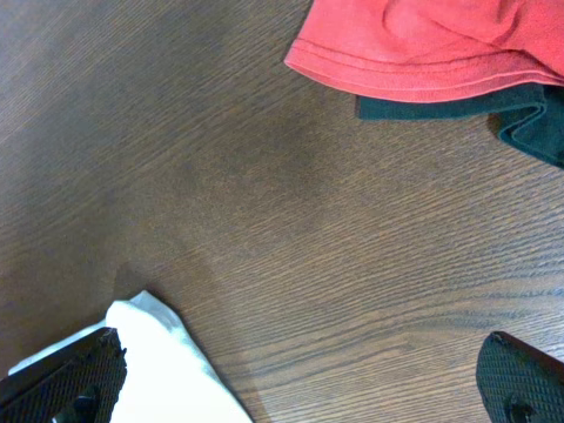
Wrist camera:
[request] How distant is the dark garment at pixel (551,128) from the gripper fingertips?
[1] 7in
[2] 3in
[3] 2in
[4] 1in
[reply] 1
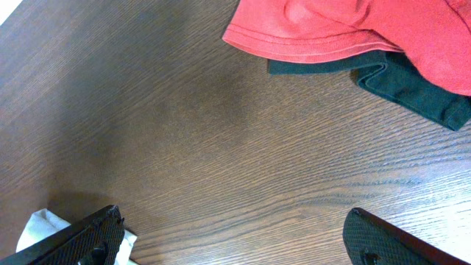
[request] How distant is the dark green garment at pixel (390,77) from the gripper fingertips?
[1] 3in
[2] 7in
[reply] 2
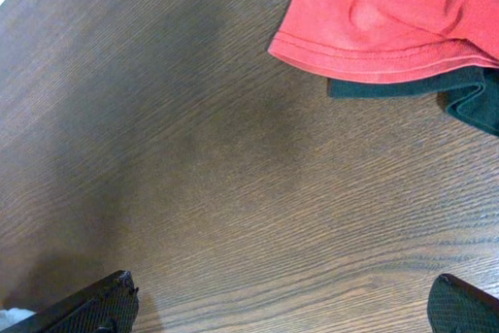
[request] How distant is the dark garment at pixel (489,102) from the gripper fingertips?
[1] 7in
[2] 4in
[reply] 1
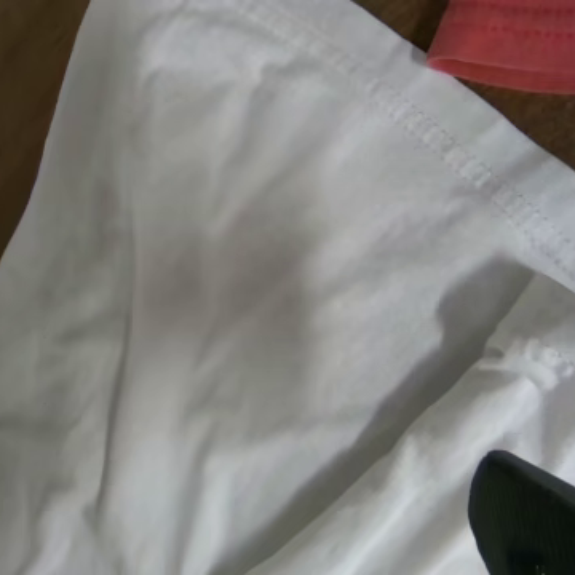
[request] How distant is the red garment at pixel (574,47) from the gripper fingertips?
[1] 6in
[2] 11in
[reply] 1
